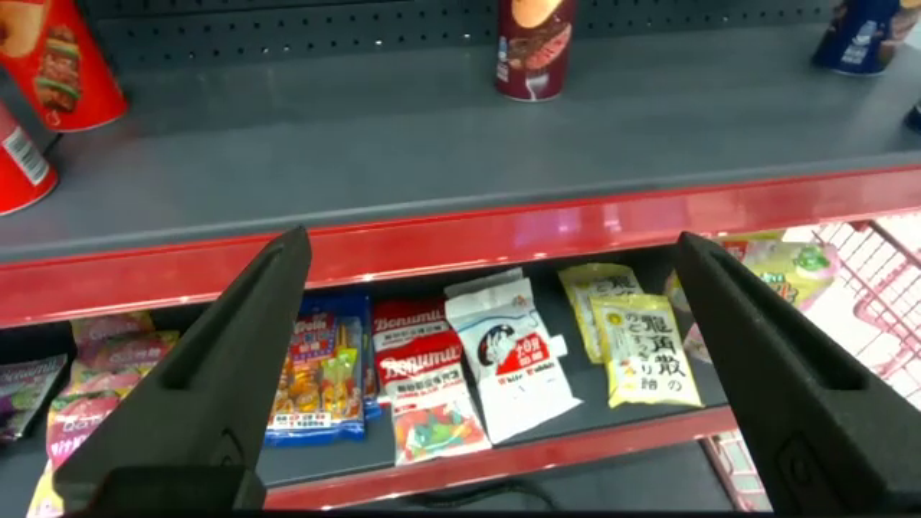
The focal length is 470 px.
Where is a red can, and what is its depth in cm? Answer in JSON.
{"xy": [536, 20], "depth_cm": 39.0}
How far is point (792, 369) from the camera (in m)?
0.082
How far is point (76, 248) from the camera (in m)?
0.301
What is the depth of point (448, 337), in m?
0.700
